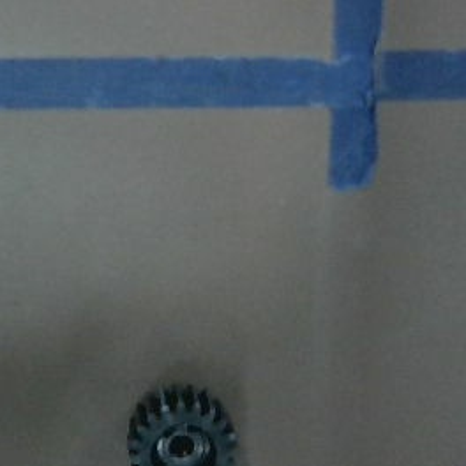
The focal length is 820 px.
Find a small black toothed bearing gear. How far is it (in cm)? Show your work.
Pixel: (180, 435)
Endpoints: (129, 443), (235, 443)
Span in pixels = 235 − 129 = 106 px
Physical span ≈ 2.2 cm
Depth = focal length × physical span / span in pixels = 820 × 2.2 / 106 = 17.0 cm
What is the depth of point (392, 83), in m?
0.165
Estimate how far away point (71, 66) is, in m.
0.162
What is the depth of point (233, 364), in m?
0.172
